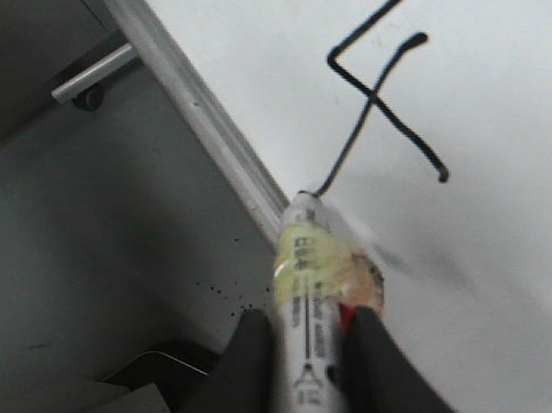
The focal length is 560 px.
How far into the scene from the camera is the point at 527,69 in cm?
14.3

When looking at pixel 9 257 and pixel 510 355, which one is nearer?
pixel 510 355

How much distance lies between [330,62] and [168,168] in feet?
3.750

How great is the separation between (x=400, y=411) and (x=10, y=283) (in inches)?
54.48

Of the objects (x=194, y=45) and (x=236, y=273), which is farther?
(x=236, y=273)

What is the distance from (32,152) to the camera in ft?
4.620

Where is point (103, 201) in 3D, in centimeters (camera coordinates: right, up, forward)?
(-39.5, 1.1, 132.4)

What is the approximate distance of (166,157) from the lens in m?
1.308

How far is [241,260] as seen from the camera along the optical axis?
120.8 centimetres

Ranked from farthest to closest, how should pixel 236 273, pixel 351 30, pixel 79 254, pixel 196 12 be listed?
pixel 79 254, pixel 236 273, pixel 196 12, pixel 351 30

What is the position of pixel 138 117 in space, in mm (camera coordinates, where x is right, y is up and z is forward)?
(-325, 211, 1354)

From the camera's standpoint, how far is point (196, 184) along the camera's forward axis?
127.3 cm

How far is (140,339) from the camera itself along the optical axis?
3.942 ft

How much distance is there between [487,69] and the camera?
151 mm

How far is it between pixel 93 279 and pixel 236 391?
1.258 metres

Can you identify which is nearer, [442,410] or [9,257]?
[442,410]

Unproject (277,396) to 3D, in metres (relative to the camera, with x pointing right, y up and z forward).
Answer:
(0.000, -0.031, 0.093)

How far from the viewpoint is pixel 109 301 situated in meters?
1.245

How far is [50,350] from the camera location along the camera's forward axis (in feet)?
4.049

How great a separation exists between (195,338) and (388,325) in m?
1.039

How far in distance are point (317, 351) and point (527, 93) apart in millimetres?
93

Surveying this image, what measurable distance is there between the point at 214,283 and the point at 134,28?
0.985m

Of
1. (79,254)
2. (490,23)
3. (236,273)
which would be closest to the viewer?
(490,23)
